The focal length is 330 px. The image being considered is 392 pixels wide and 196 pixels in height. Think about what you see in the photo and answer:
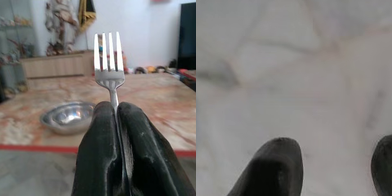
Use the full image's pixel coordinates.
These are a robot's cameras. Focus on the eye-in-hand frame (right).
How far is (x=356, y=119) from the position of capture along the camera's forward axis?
671 mm

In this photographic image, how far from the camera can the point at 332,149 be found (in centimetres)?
67.6

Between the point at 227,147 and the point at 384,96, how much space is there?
1.206 ft

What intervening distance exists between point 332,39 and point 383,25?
107 mm

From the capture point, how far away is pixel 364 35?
0.69 m

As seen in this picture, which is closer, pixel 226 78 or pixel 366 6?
pixel 366 6

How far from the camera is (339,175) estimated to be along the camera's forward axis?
668mm

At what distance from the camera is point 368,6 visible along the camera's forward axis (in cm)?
69.4

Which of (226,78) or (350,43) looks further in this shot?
(226,78)

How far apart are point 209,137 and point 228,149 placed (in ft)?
0.20

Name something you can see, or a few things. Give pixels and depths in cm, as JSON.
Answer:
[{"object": "marble floor", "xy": [296, 54], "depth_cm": 72.5}]

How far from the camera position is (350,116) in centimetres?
67.5

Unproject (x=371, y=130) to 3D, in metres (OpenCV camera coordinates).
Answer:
(0.157, 0.067, 0.661)

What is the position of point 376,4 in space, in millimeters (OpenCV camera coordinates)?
(172, -191, 691)

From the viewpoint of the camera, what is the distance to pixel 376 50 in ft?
2.23

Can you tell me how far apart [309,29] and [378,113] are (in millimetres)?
232

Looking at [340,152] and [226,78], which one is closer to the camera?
[340,152]

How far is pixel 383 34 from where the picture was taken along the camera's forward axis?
68.0cm
